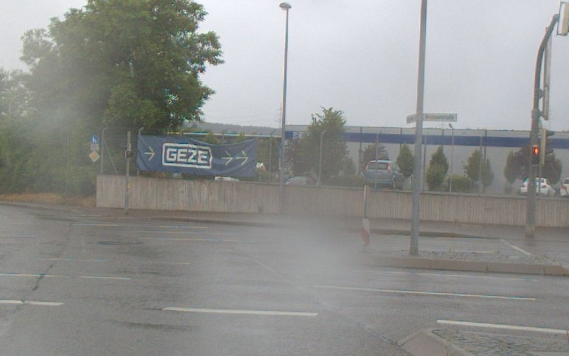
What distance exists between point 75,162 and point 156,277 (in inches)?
1501

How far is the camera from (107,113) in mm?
47667

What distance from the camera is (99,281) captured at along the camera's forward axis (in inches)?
570

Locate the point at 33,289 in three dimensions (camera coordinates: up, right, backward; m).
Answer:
(-1.45, -3.44, -13.42)

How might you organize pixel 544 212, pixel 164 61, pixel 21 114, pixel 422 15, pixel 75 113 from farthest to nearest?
pixel 21 114
pixel 75 113
pixel 164 61
pixel 544 212
pixel 422 15

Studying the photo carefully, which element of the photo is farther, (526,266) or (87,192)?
(87,192)

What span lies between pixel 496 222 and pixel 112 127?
85.5 ft

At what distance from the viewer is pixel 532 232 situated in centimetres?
3221

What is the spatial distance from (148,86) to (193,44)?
136 inches

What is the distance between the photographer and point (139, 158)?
44.8 metres

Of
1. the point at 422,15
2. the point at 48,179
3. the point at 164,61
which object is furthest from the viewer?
the point at 48,179

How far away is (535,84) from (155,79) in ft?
68.9

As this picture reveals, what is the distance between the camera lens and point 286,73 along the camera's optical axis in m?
39.4

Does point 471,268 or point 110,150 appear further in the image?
point 110,150

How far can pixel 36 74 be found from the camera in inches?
2366

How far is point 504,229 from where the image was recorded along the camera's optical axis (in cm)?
3328

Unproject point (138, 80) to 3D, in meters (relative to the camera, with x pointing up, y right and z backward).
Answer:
(4.57, -7.16, -48.49)

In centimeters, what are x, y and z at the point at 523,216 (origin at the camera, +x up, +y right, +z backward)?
(-125, 816, -3495)

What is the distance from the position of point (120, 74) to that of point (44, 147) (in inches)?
695

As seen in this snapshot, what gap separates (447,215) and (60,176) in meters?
29.6

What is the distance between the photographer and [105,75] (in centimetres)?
4958

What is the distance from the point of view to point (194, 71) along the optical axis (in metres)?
51.2

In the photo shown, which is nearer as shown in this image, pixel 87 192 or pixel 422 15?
pixel 422 15
